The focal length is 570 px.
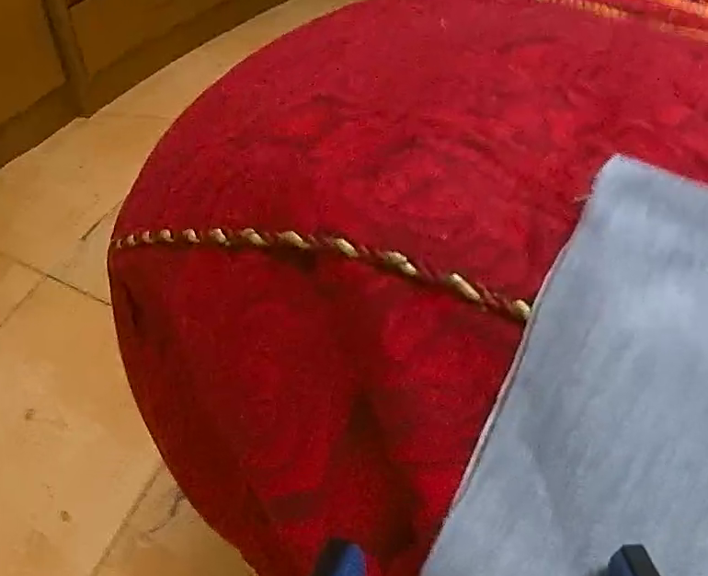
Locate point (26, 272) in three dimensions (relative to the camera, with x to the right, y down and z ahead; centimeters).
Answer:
(-63.7, -6.4, 95.9)

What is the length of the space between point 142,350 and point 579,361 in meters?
0.20

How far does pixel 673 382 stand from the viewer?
0.12 meters

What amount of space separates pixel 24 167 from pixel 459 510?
1.53 meters

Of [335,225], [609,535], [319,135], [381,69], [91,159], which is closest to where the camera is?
[609,535]

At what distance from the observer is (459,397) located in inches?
5.40

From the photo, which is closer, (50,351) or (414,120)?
(414,120)

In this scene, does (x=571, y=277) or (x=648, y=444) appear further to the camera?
(x=571, y=277)

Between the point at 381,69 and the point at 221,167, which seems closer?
the point at 221,167

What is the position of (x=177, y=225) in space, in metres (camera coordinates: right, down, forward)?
(-0.068, -0.026, 0.209)

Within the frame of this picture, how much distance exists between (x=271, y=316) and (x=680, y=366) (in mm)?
119

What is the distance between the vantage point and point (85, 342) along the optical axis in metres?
0.80

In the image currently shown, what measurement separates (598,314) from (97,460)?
26.95 inches

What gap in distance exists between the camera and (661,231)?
14.4cm

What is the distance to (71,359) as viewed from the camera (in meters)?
0.78

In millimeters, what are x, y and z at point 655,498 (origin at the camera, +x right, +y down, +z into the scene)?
(66, 45, 105)

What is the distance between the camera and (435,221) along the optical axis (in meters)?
0.16

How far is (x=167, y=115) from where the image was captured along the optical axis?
4.294 ft

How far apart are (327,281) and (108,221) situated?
98.3 centimetres

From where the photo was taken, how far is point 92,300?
0.86m

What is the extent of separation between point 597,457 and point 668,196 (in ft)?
0.27

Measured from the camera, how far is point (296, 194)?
0.594 ft

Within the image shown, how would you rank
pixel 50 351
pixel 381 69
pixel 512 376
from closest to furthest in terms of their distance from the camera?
pixel 512 376, pixel 381 69, pixel 50 351
